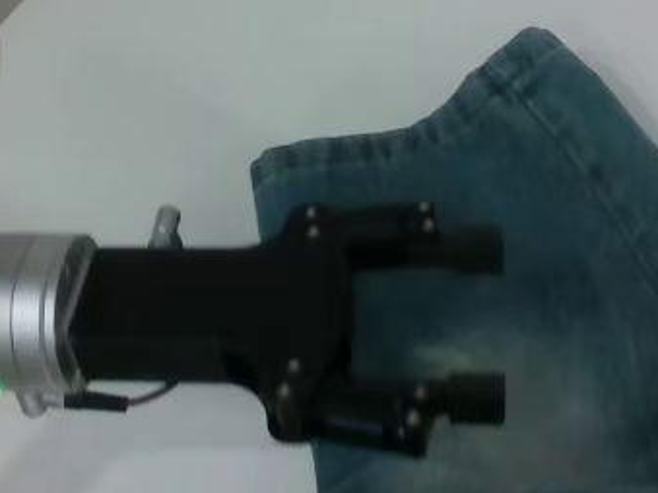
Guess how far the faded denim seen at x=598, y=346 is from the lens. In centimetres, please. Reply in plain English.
The distance between the lens and the faded denim seen at x=598, y=346 is 47.5cm.
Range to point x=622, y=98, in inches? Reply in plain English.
Point x=622, y=98 is at a depth of 20.7in.
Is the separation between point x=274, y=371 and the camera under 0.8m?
yes
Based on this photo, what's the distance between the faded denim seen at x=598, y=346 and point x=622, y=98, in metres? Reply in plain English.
The distance of the faded denim seen at x=598, y=346 from point x=622, y=98 is about 0.120m.
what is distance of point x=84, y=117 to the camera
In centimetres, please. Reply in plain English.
The range from the camera to point x=84, y=117 is 72.0cm.
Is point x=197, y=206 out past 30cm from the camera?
yes
